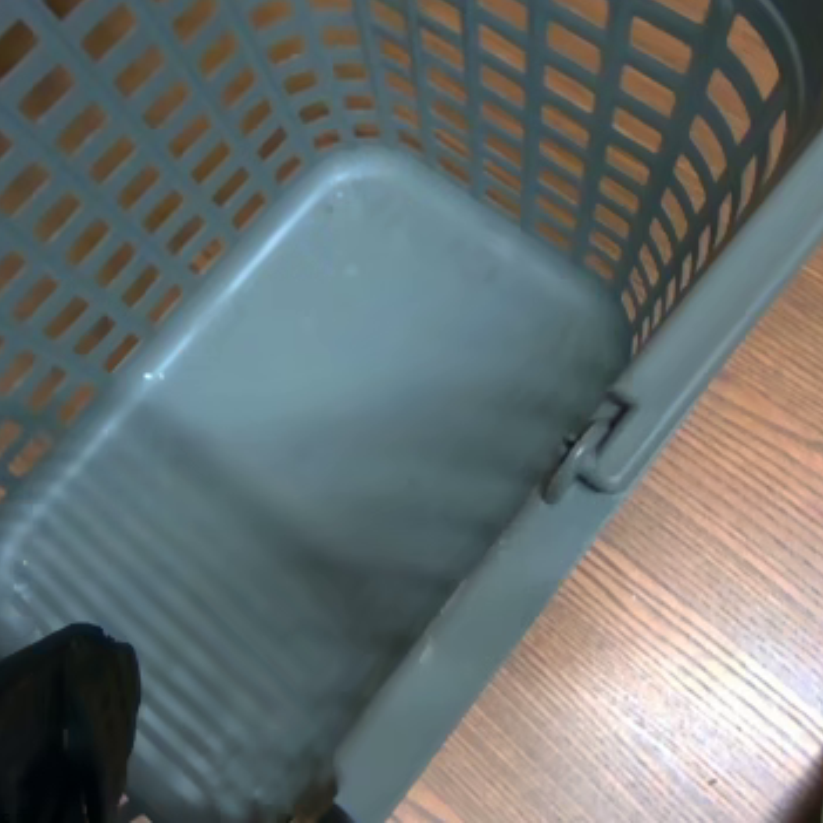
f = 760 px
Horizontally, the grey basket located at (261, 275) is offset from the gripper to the left.
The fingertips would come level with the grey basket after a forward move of 0.37 m.
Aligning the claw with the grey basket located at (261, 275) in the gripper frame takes 0.13 m to the left and 0.06 m down.
